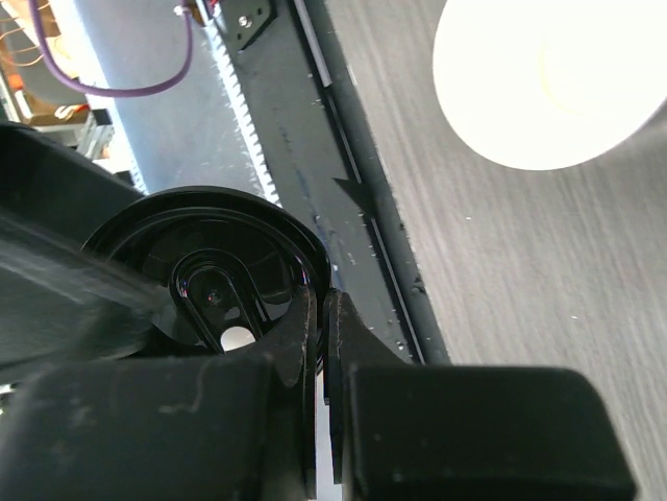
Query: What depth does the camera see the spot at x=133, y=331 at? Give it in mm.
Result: 143
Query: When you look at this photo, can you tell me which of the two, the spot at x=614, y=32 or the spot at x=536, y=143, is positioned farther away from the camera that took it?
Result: spot at x=614, y=32
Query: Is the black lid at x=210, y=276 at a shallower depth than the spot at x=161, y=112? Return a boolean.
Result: True
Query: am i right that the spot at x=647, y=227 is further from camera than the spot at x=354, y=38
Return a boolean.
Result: False
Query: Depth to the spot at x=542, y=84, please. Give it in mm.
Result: 233
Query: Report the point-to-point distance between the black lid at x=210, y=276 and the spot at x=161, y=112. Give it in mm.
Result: 512
